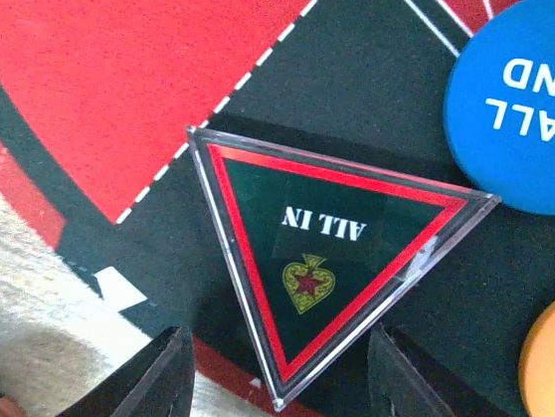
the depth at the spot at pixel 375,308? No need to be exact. 4 inches
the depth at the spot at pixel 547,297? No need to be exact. 4 inches
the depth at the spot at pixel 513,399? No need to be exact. 4 inches
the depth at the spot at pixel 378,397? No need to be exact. 3 inches
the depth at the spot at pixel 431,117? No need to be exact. 4 inches
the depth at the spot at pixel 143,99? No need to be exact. 4 inches
